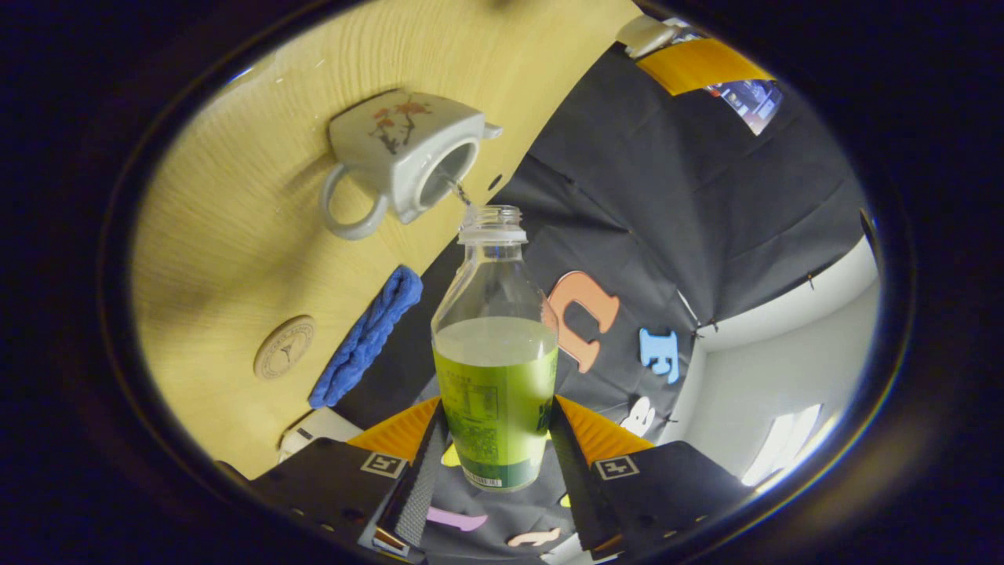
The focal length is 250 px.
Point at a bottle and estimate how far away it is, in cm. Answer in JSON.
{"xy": [492, 320], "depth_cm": 9.9}
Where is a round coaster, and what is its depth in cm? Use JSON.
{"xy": [294, 342], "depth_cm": 18.9}
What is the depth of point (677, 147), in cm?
52.7
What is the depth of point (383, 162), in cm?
8.1
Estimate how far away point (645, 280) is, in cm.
102.7
